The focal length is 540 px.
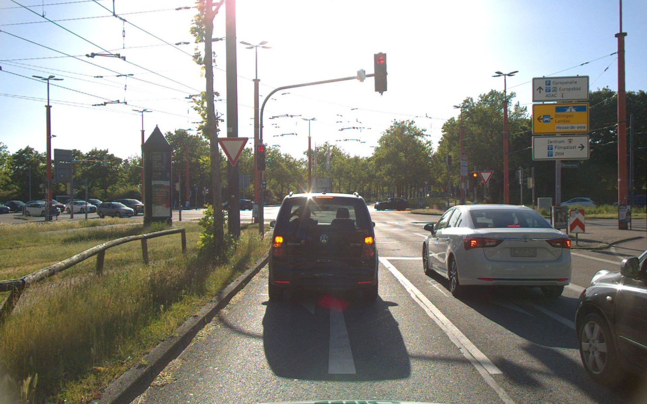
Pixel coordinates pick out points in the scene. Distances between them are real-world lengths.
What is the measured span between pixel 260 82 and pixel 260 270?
30.3 metres

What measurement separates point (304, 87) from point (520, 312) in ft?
38.8

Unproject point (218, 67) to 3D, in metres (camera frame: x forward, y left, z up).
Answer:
(12.37, 2.51, 2.86)

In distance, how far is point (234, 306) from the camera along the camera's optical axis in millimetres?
7982

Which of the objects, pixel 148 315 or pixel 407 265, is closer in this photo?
pixel 148 315

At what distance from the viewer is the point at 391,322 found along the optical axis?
7.02 meters

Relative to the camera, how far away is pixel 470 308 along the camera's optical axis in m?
7.82

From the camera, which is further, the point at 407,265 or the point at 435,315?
the point at 407,265

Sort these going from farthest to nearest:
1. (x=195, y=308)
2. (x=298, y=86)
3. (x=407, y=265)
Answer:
(x=298, y=86) → (x=407, y=265) → (x=195, y=308)

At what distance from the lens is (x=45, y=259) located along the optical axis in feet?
43.8

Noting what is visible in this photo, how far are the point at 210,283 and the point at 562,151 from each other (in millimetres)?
17988

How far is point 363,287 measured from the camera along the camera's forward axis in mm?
8457

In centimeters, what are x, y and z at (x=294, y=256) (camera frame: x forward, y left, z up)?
(795, 51, -80)

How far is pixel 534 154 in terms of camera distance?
22509 millimetres

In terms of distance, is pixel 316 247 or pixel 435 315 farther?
pixel 316 247

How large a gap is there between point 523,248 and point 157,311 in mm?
5275

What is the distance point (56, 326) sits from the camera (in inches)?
193

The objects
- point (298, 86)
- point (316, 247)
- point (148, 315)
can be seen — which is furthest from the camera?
point (298, 86)

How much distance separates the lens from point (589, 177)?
65944 mm

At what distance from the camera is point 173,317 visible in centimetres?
633

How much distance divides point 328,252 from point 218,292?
177cm

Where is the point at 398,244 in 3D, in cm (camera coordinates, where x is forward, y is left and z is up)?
(1941, -247, -156)

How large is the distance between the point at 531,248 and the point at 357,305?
2.77 meters
